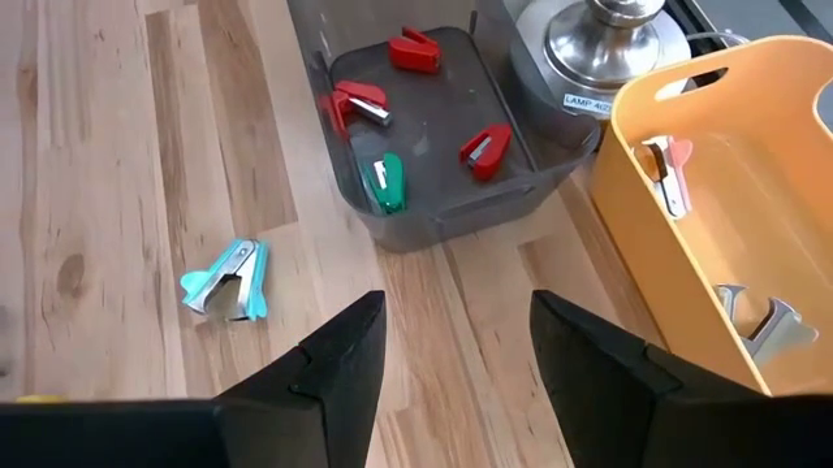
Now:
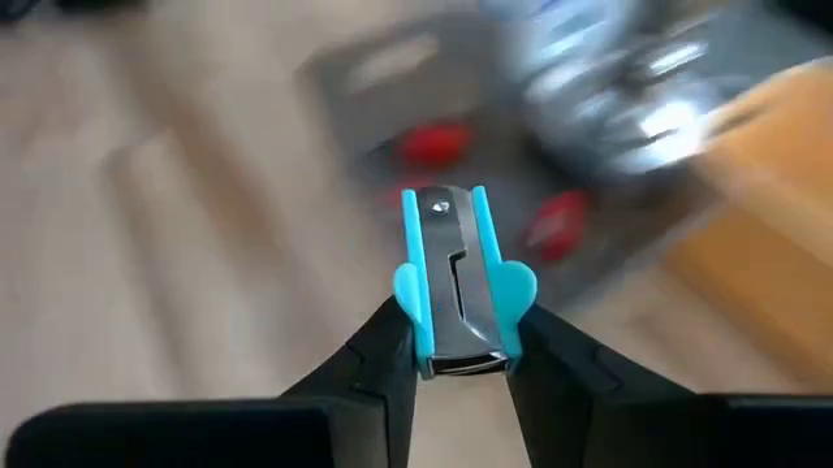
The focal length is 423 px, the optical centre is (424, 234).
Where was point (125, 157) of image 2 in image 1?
[162, 20]
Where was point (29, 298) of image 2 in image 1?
[82, 125]
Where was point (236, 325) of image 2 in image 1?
[217, 177]
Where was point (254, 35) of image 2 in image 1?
out of view
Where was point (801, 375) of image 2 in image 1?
[651, 323]
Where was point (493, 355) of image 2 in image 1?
moved
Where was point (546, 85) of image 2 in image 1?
[535, 10]
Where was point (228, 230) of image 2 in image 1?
[228, 100]
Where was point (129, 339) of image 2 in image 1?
[143, 171]
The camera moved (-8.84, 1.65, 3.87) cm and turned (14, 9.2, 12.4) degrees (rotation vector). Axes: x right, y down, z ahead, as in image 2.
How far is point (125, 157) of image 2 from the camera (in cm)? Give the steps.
Match in image 1: (162, 20)
Lens distortion: small
Without the rotation = (162, 20) rotated by (-14, -9.2, -12.4) degrees = (50, 188)
Disparity in x = 50 - 125 = -75 px
Pixels from centre = 50 - 424 = -374 px
Depth = (focal length * move right - pixels from centre * move ahead) / disparity = (423 * (-8.84) - (-374) * 3.87) / (-75) = (-3739.32 - (-1447.38)) / (-75) = -2291.94 / (-75) = 30.6 cm
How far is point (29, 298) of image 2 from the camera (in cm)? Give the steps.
Match in image 1: (82, 125)
Lens distortion: small
Without the rotation = (82, 125) rotated by (-14, -9.2, -12.4) degrees = (-49, 316)
Disparity in x = -49 - 29 = -78 px
Pixels from centre = -49 - 424 = -473 px
Depth = (focal length * move right - pixels from centre * move ahead) / disparity = (423 * (-8.84) - (-473) * 3.87) / (-78) = (-3739.32 - (-1830.51)) / (-78) = -1908.81 / (-78) = 24.5 cm
